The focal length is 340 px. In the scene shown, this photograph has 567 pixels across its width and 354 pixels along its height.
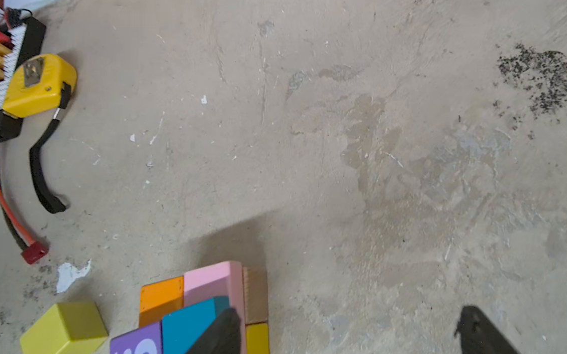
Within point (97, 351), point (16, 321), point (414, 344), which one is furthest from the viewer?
point (16, 321)

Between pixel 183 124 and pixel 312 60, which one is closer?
pixel 312 60

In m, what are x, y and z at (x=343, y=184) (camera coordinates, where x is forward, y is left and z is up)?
(0.246, -0.045, -0.004)

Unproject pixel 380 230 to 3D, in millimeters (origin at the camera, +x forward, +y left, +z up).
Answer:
(227, -66, -34)

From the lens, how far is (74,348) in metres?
0.264

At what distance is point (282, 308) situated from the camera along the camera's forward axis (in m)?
0.239

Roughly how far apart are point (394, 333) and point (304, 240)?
3.13 inches

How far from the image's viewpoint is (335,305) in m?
0.226

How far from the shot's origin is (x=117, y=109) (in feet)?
1.161

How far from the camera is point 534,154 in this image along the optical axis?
200 millimetres

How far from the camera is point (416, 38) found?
10.09 inches

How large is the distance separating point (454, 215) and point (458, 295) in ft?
0.148

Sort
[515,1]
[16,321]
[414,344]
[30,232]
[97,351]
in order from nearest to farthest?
[414,344] < [515,1] < [97,351] < [16,321] < [30,232]

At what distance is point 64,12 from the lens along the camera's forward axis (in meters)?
0.438

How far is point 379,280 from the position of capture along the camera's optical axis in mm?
219

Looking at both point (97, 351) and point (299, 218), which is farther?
point (97, 351)

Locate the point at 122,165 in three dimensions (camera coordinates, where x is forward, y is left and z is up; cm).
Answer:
(32.8, 13.5, 1.2)

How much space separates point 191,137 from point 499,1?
0.281m

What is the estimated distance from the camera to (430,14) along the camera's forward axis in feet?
0.844

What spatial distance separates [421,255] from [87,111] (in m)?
0.334

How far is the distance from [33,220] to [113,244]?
0.092 meters

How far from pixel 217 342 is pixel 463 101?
220 millimetres

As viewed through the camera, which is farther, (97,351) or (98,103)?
(98,103)
